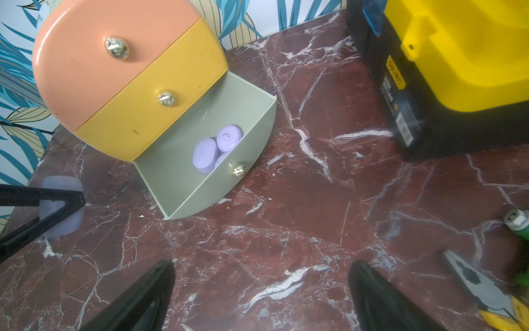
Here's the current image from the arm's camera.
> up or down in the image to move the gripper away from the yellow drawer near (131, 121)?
down
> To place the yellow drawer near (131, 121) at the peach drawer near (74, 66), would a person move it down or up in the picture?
up
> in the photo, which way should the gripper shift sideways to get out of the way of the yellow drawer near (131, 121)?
right
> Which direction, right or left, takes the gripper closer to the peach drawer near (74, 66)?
left
